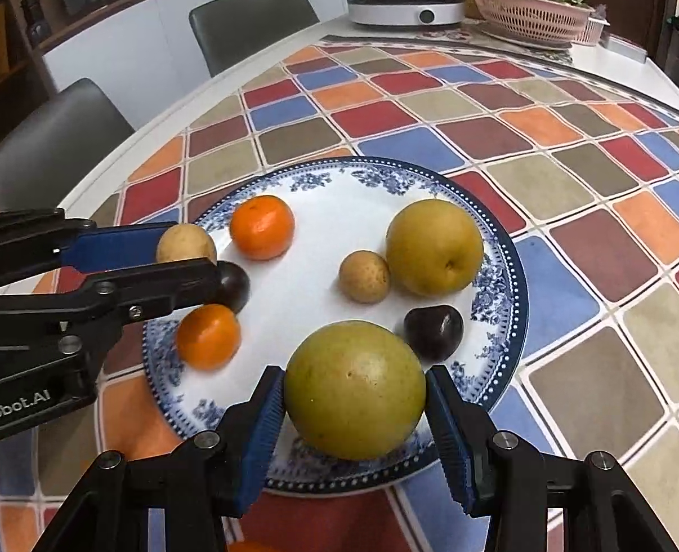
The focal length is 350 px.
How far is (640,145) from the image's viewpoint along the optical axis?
253 millimetres

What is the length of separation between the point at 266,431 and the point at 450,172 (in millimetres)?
226

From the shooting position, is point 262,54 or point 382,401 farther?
point 262,54

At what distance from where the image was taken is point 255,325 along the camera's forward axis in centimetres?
18.5

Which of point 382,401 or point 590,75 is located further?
point 590,75

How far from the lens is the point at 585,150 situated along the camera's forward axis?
250 millimetres

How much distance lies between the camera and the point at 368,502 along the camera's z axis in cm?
12.5

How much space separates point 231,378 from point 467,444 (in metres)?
0.128

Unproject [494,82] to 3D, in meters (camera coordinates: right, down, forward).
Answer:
(0.189, -0.242, 0.352)

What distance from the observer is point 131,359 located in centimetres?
18.6

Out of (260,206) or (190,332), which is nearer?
(190,332)

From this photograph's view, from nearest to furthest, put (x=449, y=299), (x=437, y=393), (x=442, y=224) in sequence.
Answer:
(x=437, y=393), (x=442, y=224), (x=449, y=299)

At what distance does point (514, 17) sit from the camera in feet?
1.335

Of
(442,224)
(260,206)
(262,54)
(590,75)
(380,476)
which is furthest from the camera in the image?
(262,54)

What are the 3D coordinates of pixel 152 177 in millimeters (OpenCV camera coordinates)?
(-197, -103, 317)

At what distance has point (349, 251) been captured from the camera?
0.676 ft

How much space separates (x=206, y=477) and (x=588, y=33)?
3.103ft

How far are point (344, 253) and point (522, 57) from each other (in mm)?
497

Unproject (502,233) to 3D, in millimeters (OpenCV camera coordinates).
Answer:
(94, -25, 184)

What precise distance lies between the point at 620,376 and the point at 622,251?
96 millimetres

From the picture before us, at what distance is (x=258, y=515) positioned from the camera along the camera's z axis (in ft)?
0.413

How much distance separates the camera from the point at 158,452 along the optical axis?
0.487 feet

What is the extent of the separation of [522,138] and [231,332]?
288 millimetres
